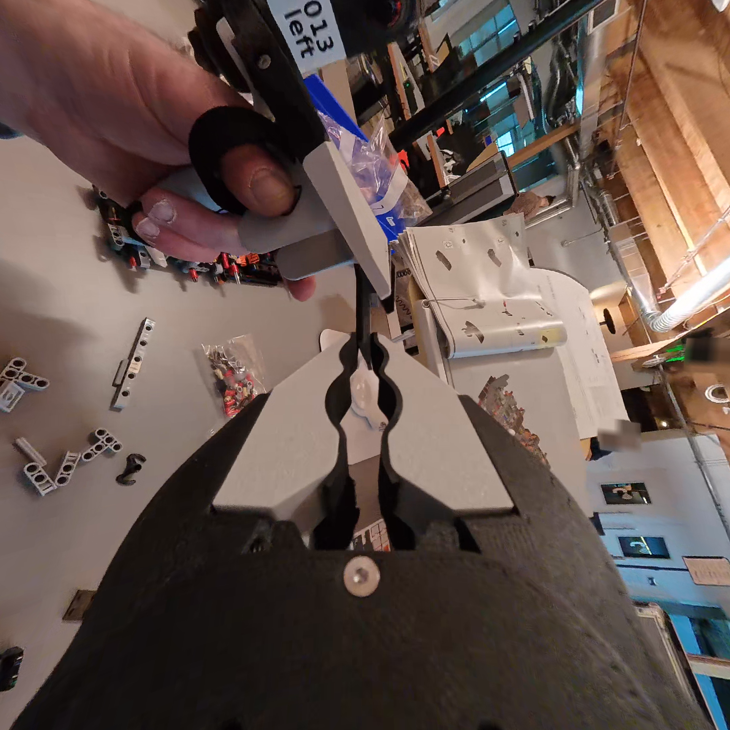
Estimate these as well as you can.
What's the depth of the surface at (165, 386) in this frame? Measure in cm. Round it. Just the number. 29
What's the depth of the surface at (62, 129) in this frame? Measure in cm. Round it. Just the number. 14
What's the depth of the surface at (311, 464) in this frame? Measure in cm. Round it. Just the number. 7
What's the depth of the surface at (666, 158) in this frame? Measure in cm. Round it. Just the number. 452
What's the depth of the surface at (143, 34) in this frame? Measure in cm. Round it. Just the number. 13
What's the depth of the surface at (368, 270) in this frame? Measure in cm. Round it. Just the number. 13
